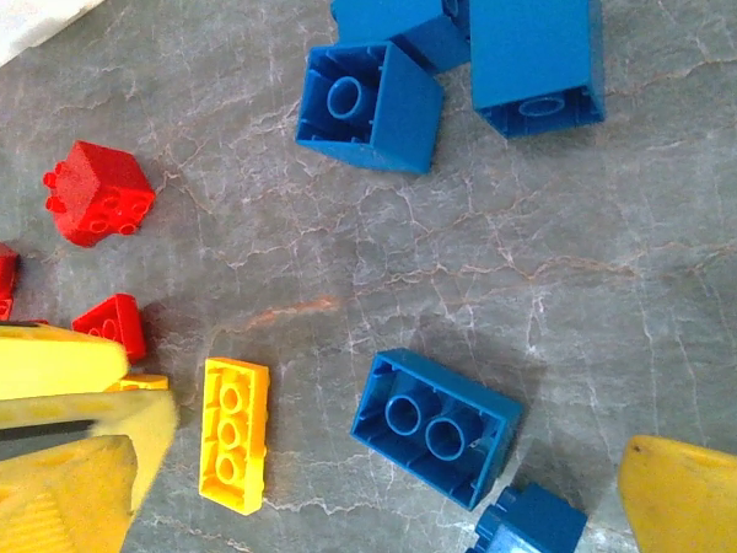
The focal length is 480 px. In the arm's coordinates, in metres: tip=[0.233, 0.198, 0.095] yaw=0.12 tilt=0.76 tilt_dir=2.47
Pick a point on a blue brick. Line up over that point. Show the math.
Blue brick: pixel (444, 427)
Spot straight below the gripper: (495, 404)
Error right in the picture ~ -0.017 m
Error up in the picture ~ -0.009 m
Picture right, in the arm's axes = (cos(yaw), sin(yaw)) = (cos(0.12), sin(0.12)) = (0.993, 0.120)
Picture up, in the arm's axes = (-sin(yaw), cos(yaw)) = (-0.120, 0.993)
Move = error right * picture right + error up * picture up = -0.017 * (0.993, 0.120) + (-0.009) * (-0.120, 0.993) = (-0.016, -0.011) m
Target = tip + move = (0.233, 0.198) + (-0.016, -0.011) = (0.217, 0.187) m
Distance to move = sqrt((-0.016)**2 + (-0.011)**2) = 0.019 m
Lined up to begin with (within 0.02 m)? 0.019 < 0.02, so yes
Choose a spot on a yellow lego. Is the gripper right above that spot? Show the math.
Yellow lego: pixel (237, 386)
Spot straight below the gripper: (495, 404)
Error right in the picture ~ -0.119 m
Error up in the picture ~ -0.006 m, ignoring height (the point only appears above the landing spot because of the viewpoint)
Picture right, in the arm's axes = (cos(yaw), sin(yaw)) = (cos(0.12), sin(0.12)) = (0.993, 0.120)
Picture up, in the arm's axes = (-sin(yaw), cos(yaw)) = (-0.120, 0.993)
Move = error right * picture right + error up * picture up = -0.119 * (0.993, 0.120) + (-0.006) * (-0.120, 0.993) = (-0.117, -0.020) m
Target = tip + move = (0.233, 0.198) + (-0.117, -0.020) = (0.116, 0.178) m
Distance to move = sqrt((-0.117)**2 + (-0.020)**2) = 0.119 m
Lined up (within 0.02 m)? 0.119 >= 0.02, so no
